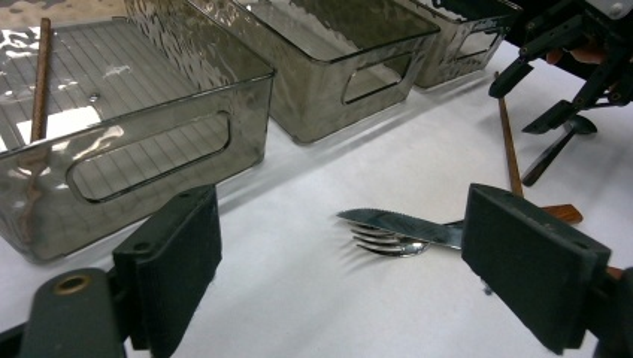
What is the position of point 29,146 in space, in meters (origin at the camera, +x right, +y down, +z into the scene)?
(-0.111, -0.013, 0.125)

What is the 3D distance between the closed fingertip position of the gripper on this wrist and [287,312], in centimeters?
9.4

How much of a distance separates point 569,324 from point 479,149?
271 millimetres

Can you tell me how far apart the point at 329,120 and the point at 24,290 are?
211mm

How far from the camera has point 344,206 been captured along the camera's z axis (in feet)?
0.764

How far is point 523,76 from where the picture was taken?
314 mm

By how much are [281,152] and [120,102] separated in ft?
0.448

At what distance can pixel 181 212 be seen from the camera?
79mm

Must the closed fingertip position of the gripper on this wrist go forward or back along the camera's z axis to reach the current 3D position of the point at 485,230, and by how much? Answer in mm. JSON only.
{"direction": "back", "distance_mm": 27}

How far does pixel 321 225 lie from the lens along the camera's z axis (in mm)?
218

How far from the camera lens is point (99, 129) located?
13.8cm

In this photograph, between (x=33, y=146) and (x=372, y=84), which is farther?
(x=372, y=84)

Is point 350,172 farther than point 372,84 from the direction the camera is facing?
No

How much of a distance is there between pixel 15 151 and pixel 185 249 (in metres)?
0.101

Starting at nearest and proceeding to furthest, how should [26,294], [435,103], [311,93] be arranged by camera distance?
[26,294]
[311,93]
[435,103]

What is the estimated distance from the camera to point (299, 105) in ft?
0.789

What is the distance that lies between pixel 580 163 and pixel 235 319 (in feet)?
1.175

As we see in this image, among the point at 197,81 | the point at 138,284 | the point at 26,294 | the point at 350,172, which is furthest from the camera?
the point at 197,81

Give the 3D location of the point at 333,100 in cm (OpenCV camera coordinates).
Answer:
(1.3, -6.0, 24.6)

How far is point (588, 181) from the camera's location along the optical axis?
30.8cm

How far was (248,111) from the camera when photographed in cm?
19.6

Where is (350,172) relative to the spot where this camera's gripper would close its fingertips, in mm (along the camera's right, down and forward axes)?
(17, -13, 143)

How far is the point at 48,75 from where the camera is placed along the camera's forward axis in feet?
0.869

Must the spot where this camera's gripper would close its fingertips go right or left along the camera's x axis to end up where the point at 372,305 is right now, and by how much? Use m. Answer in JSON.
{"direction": "right", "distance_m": 0.023}

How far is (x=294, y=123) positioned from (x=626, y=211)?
30.4 cm

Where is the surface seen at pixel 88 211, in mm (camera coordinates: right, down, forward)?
(-115, 16, 162)

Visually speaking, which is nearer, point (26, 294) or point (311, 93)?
point (26, 294)
